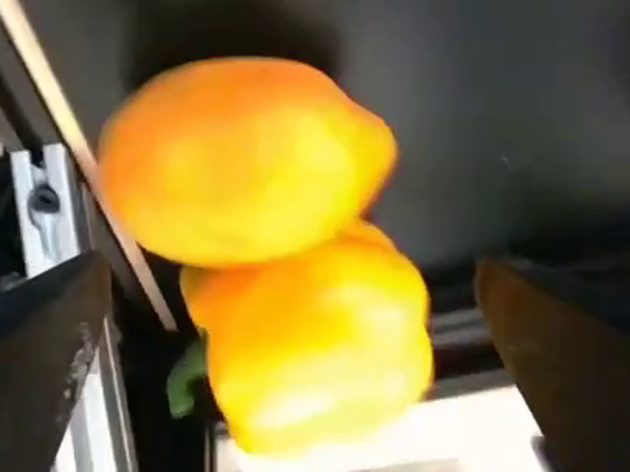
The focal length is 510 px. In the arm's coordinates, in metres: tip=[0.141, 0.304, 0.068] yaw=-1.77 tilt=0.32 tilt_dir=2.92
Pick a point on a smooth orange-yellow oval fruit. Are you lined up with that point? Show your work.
Smooth orange-yellow oval fruit: at (236, 157)
Spot straight below the gripper: (305, 207)
Gap right in the image ≈ -0.018 m
Gap up in the image ≈ 0.012 m
Image right, in the arm's axes = (cos(yaw), sin(yaw)) = (cos(-1.77), sin(-1.77)) = (-0.198, -0.980)
Image up, in the arm's axes = (-sin(yaw), cos(yaw)) = (0.980, -0.198)
Move = gap right × image right + gap up × image up = -0.018 × (-0.198, -0.980) + 0.012 × (0.980, -0.198) = (0.015, 0.015) m
Goal = tip + move = (0.141, 0.304) + (0.015, 0.015) = (0.156, 0.319) m
Distance to move = √(0.015² + 0.015²) = 0.021 m
Lined up (within 0.02 m)? 0.021 ≥ 0.02, so no
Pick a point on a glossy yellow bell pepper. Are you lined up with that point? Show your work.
Glossy yellow bell pepper: at (305, 342)
Spot straight below the gripper: (305, 207)
Gap right in the image ≈ 0.001 m
Gap up in the image ≈ -0.040 m
Image right, in the arm's axes = (cos(yaw), sin(yaw)) = (cos(-1.77), sin(-1.77)) = (-0.198, -0.980)
Image up, in the arm's axes = (-sin(yaw), cos(yaw)) = (0.980, -0.198)
Move = gap right × image right + gap up × image up = 0.001 × (-0.198, -0.980) + (-0.040) × (0.980, -0.198) = (-0.039, 0.007) m
Goal = tip + move = (0.141, 0.304) + (-0.039, 0.007) = (0.102, 0.311) m
Distance to move = √((-0.039)² + 0.007²) = 0.040 m
Lined up (within 0.02 m)? 0.040 ≥ 0.02, so no
